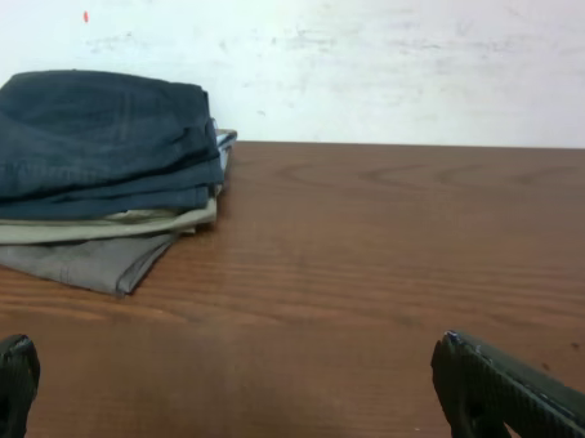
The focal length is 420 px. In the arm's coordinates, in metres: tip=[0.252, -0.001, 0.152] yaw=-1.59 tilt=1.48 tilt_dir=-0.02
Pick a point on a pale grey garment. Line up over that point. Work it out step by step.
Pale grey garment: at (103, 266)
Going straight down, the gripper lands: below the image
Offset right in the image ≈ -0.102 m
Offset up in the image ≈ 0.200 m
Image right, in the arm's axes = (cos(yaw), sin(yaw)) = (cos(-1.59), sin(-1.59)) = (-0.019, -1.000)
Image up, in the arm's axes = (-sin(yaw), cos(yaw)) = (1.000, -0.019)
Move = offset right × image right + offset up × image up = -0.102 × (-0.019, -1.000) + 0.200 × (1.000, -0.019) = (0.202, 0.098) m
Goal = tip + move = (0.252, -0.001) + (0.202, 0.098) = (0.454, 0.097) m
Distance to move = √(0.202² + 0.098²) = 0.225 m
Already lined up (within 0.02 m)? 0.225 ≥ 0.02, so no
